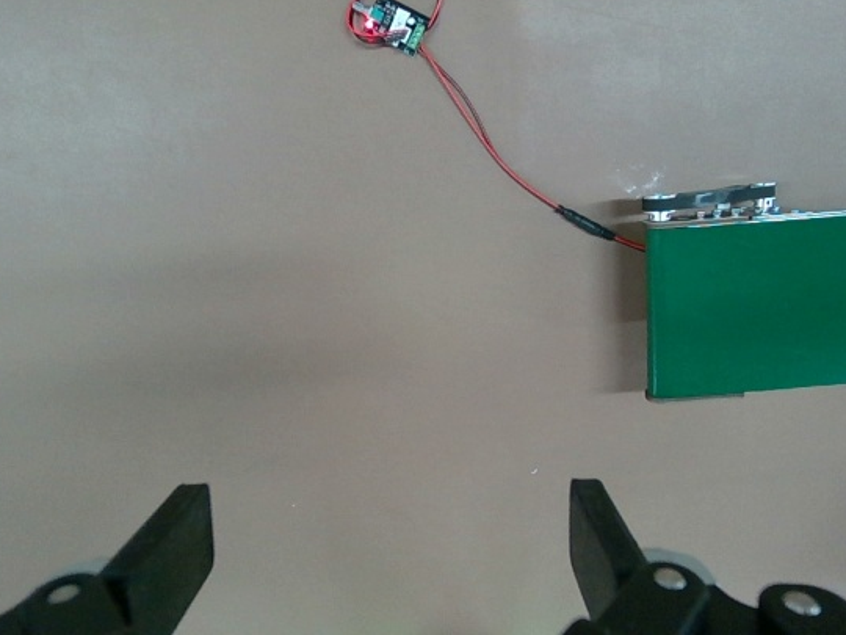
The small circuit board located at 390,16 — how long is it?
2.0 inches
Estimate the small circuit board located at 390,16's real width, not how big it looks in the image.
1.3 inches
